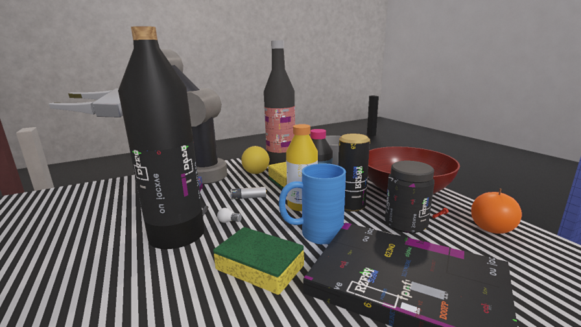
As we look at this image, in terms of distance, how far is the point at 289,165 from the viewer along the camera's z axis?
0.563 metres

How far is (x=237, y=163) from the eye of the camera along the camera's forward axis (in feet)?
2.743

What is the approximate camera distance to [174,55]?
27.24 inches

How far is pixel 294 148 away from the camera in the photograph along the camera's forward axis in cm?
55.1

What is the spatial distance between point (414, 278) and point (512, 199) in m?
0.234

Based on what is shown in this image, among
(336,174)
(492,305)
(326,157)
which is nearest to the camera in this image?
(492,305)

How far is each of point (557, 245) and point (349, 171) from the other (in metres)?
0.321

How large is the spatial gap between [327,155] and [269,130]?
8.82 inches

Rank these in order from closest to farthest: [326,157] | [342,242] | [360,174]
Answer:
[342,242] < [360,174] < [326,157]

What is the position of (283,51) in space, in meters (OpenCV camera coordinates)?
(-0.017, -0.261, 0.737)

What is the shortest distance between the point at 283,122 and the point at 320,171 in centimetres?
28.6

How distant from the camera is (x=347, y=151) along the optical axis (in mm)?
537

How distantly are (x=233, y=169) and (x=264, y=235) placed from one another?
37.3cm

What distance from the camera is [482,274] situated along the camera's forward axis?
0.375 meters

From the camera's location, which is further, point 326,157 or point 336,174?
point 326,157

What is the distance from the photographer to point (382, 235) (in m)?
0.460

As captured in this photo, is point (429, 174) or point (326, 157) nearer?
point (429, 174)

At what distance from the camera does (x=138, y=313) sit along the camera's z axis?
0.359 meters

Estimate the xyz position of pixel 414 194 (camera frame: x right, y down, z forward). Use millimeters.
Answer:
(186, 47, 475)

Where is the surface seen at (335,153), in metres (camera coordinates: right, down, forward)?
(0.095, -0.021, 0.664)

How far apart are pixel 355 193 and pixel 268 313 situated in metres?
0.272

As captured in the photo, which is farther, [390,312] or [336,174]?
[336,174]

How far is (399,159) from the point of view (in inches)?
28.51
